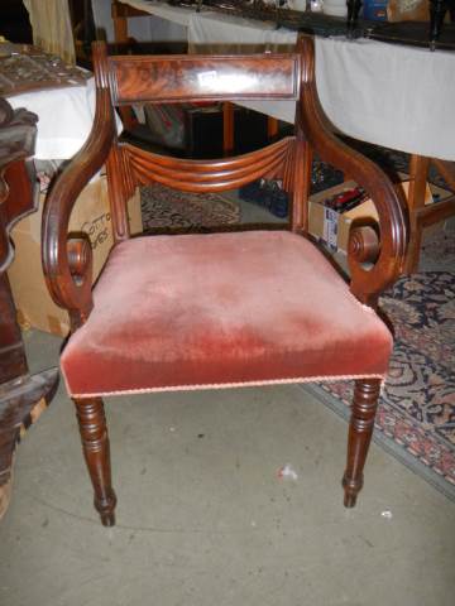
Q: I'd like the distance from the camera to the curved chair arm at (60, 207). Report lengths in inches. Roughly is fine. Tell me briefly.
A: Measured from the camera, the curved chair arm at (60, 207) is 57 inches away.
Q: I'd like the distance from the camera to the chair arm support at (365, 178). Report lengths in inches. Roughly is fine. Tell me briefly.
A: Measured from the camera, the chair arm support at (365, 178) is 60 inches away.
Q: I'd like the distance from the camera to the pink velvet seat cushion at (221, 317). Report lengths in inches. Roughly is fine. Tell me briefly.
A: Measured from the camera, the pink velvet seat cushion at (221, 317) is 60 inches away.
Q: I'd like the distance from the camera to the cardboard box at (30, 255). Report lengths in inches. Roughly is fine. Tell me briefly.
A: Measured from the camera, the cardboard box at (30, 255) is 85 inches away.
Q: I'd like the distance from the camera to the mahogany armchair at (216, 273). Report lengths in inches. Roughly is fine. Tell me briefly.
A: Measured from the camera, the mahogany armchair at (216, 273) is 65 inches away.
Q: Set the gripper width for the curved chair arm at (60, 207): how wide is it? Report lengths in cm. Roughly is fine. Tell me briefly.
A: The width across the curved chair arm at (60, 207) works out to 4 centimetres.
